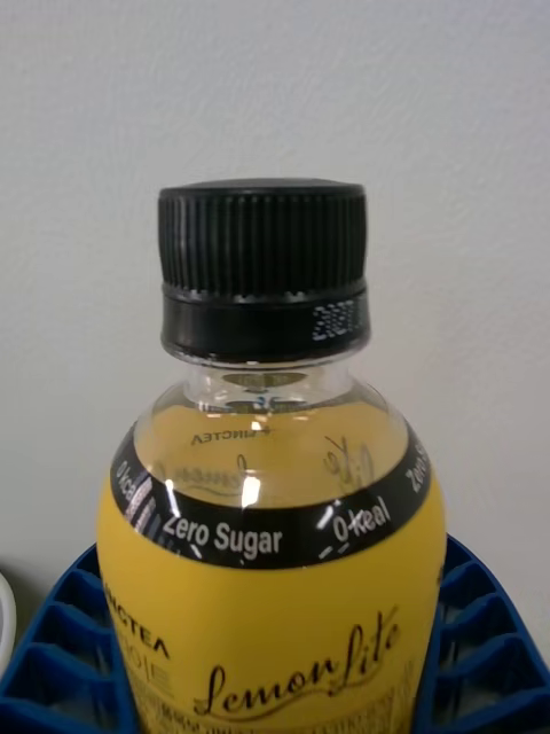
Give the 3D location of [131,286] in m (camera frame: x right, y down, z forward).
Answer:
(-0.055, -0.032, 0.173)

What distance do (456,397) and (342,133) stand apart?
98 millimetres

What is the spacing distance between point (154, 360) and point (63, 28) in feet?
0.375

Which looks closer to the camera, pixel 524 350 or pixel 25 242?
pixel 524 350

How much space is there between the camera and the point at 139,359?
0.187 m

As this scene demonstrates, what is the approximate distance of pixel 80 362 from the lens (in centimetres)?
19.5

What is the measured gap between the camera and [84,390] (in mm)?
201

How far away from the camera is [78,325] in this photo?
186 millimetres

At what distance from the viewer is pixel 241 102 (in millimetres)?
137

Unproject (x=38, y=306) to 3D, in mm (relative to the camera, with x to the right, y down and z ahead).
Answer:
(-98, -26, 187)

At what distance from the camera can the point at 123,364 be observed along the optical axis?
190 millimetres

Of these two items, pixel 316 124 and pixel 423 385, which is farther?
pixel 423 385

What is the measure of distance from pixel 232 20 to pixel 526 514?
7.99 inches

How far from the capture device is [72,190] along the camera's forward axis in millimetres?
161

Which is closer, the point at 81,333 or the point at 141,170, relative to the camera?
the point at 141,170

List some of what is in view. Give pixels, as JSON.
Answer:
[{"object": "yellow bottle", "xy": [269, 529]}]

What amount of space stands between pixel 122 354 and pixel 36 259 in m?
0.050

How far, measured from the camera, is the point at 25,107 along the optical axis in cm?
15.3
